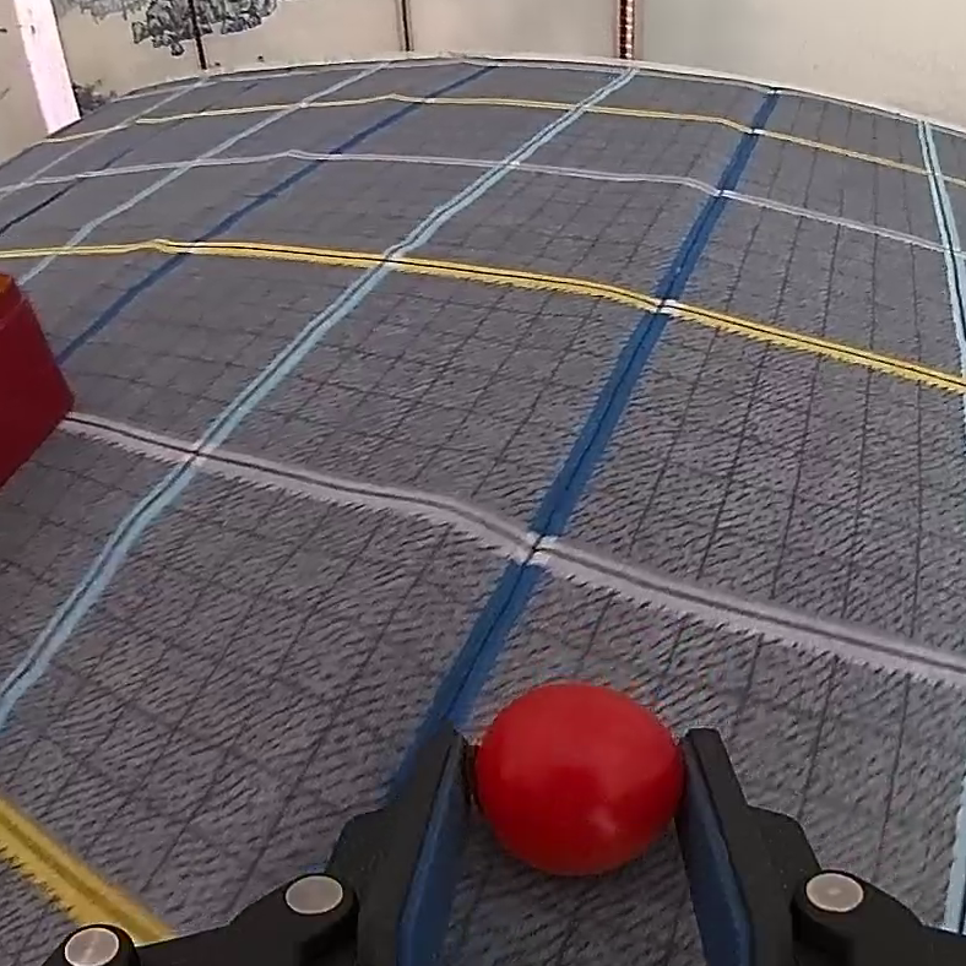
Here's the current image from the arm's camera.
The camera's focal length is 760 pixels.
How broad is the red round fruit? Use meters. Number only.
0.029

How far back from the lens is the red round fruit? Use meters. Number only.
0.100

